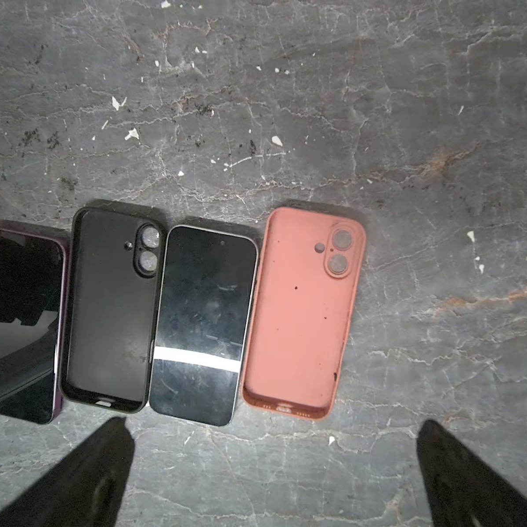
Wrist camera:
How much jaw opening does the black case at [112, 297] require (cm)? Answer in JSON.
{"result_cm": 7.5}
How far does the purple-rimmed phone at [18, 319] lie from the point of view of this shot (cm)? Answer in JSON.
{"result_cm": 24.4}
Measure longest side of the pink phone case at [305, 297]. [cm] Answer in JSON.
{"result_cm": 15.4}
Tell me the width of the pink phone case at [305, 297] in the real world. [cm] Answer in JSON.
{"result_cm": 7.7}
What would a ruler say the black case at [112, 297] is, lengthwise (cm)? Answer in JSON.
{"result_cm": 15.3}
